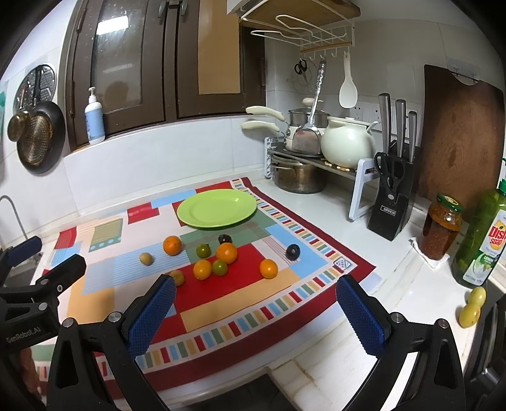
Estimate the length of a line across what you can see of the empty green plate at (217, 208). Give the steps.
Real size ≈ 21.9 cm
Edges: (176, 212), (257, 205)
Size in pixels = √((257 − 176)² + (212 − 205)²) = 81 px
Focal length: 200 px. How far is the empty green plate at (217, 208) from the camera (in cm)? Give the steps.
Depth = focal length × real size ÷ size in pixels = 200 × 21.9 ÷ 81 = 54.1 cm
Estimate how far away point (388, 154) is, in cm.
31.3
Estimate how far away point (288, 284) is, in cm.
30.6
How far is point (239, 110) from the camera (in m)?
0.657
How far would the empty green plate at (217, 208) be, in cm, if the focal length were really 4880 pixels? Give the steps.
Depth = focal length × real size ÷ size in pixels = 4880 × 21.9 ÷ 81 = 1319.4 cm
